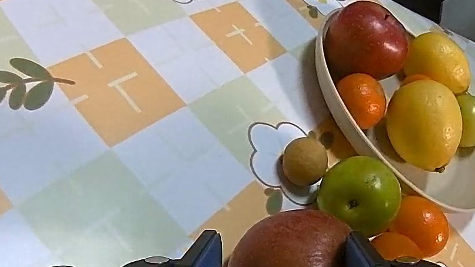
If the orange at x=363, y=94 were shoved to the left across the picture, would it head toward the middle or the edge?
the middle
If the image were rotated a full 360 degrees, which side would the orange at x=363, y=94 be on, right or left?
right
